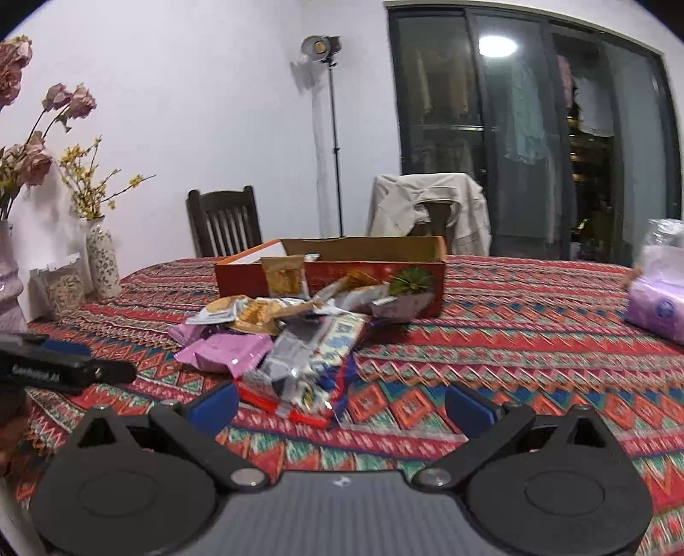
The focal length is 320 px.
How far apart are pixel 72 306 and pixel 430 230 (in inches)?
51.15

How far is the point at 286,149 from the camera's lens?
5.051 ft

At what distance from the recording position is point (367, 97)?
167.8cm

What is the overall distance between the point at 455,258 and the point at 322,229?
4.529ft

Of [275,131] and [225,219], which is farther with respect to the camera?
[275,131]

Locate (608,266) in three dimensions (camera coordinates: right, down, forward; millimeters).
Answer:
(638, -103, 563)

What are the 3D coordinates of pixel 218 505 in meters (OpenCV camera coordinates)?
(-0.023, 0.036, 0.047)

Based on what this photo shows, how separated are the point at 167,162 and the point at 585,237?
12.391ft

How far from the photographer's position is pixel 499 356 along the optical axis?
280 millimetres

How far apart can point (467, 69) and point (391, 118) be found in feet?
2.36

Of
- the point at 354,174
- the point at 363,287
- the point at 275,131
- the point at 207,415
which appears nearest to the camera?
the point at 207,415

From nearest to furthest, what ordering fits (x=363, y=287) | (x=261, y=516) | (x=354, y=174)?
1. (x=261, y=516)
2. (x=363, y=287)
3. (x=354, y=174)

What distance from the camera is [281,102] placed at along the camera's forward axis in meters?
1.45

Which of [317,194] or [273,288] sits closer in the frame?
[273,288]

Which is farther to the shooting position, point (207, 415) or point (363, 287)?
point (363, 287)

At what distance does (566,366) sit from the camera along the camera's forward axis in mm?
245

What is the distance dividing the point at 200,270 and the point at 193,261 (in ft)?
0.50

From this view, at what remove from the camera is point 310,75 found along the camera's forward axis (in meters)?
1.63

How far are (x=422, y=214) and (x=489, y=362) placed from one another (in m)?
1.13

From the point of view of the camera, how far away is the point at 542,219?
205.2 centimetres

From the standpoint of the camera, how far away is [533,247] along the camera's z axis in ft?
6.73

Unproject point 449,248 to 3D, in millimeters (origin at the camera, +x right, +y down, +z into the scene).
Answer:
(457, -260, 1297)

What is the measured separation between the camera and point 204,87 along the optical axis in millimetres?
925
